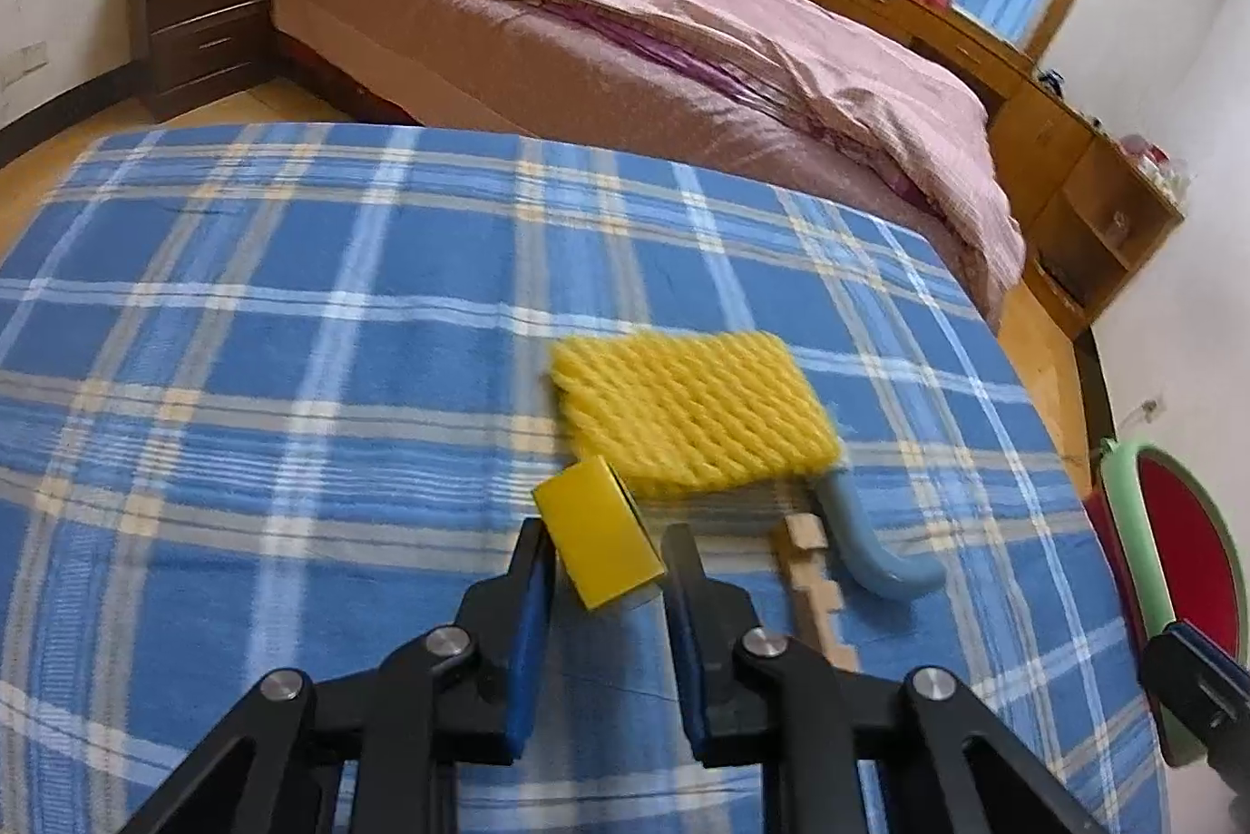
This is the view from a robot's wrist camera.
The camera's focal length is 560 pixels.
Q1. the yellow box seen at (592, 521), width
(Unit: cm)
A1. 1.6 centimetres.

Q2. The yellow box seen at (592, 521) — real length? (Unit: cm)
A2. 2.6 centimetres.

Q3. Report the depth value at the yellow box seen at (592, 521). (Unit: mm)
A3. 101 millimetres.

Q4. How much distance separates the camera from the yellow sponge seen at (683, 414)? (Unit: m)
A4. 0.159 metres.

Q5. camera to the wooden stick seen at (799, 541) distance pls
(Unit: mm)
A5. 154 millimetres.

